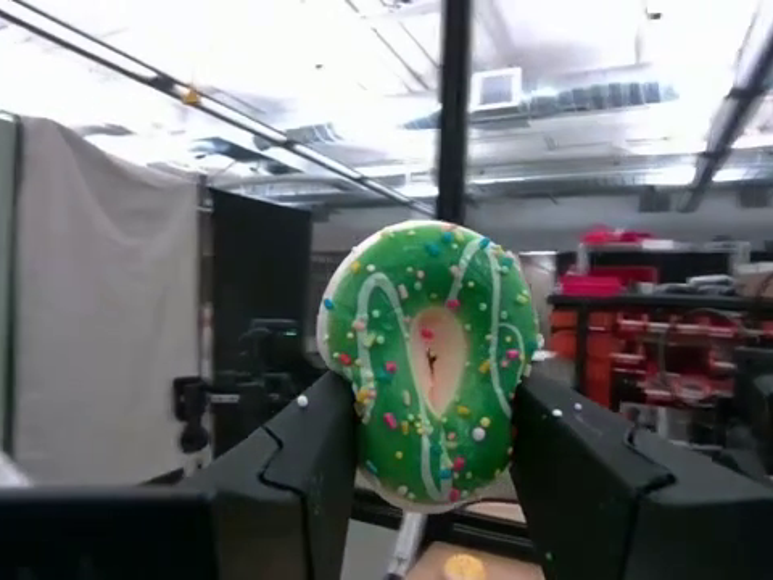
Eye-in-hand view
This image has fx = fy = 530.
The small green donut is approximately 34 mm in width.
The small green donut has a depth from the camera of 91 mm.
End to end, the small green donut spans about 48 mm.
